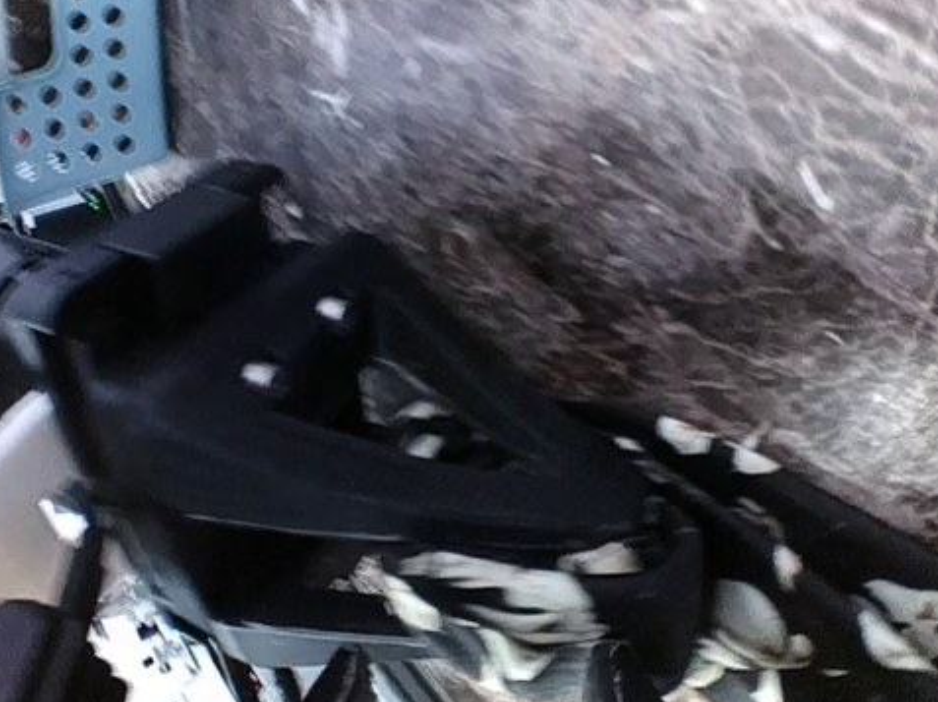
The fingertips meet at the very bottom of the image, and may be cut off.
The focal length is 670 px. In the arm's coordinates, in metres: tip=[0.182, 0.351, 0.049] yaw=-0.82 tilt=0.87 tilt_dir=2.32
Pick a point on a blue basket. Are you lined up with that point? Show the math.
Blue basket: at (77, 120)
Spot straight below the gripper: (649, 553)
Error right in the picture ≈ -0.265 m
Error up in the picture ≈ 0.065 m
Picture right, in the arm's axes = (cos(yaw), sin(yaw)) = (cos(-0.82), sin(-0.82)) = (0.682, -0.731)
Picture up, in the arm's axes = (-sin(yaw), cos(yaw)) = (0.731, 0.682)
Move = error right × picture right + error up × picture up = -0.265 × (0.682, -0.731) + 0.065 × (0.731, 0.682) = (-0.133, 0.238) m
New position = tip + move = (0.182, 0.351) + (-0.133, 0.238) = (0.049, 0.589) m
Length of the move = √((-0.133)² + 0.238²) = 0.273 m
Lined up (within 0.02 m)? 0.273 ≥ 0.02, so no
